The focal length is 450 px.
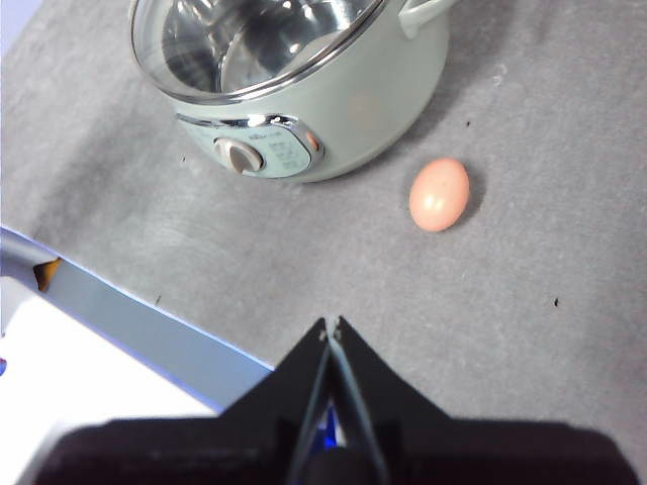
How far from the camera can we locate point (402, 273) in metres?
0.365

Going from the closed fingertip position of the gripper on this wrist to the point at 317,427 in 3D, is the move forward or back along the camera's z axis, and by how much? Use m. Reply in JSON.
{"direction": "back", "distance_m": 0.034}

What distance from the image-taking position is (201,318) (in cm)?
42.0

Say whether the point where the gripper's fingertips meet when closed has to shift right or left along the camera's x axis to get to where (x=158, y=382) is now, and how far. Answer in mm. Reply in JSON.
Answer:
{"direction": "left", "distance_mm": 152}

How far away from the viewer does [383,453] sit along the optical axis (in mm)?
69

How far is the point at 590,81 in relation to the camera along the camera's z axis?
0.363m

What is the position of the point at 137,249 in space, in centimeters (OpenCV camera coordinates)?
(-20.4, 0.9, 48.2)

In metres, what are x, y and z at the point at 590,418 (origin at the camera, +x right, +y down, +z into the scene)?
(0.161, 0.111, 0.284)

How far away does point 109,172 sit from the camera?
0.545 metres

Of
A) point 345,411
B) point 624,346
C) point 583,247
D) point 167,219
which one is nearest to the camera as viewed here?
point 345,411

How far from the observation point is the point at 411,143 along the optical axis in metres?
0.405

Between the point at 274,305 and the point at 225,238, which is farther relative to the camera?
the point at 225,238

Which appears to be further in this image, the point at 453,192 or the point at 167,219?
the point at 167,219

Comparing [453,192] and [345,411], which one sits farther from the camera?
[453,192]

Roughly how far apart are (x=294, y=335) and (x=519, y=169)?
22.5 centimetres

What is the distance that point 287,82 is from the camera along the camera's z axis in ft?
0.970

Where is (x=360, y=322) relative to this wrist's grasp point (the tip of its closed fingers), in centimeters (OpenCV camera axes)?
(2.3, 3.9, 22.9)

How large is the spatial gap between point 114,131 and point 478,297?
1.568 feet

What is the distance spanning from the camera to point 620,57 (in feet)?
1.184

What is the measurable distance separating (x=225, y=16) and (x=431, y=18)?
0.777 ft

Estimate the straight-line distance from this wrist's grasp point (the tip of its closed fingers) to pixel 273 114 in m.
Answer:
0.219

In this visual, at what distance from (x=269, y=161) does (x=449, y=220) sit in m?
0.146

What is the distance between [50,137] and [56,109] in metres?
0.048

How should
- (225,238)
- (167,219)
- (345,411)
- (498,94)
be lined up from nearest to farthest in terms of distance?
1. (345,411)
2. (498,94)
3. (225,238)
4. (167,219)

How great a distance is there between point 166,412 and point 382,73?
0.325 m

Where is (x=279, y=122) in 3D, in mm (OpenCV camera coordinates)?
(-37, -83, 321)

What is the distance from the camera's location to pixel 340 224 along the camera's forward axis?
0.402m
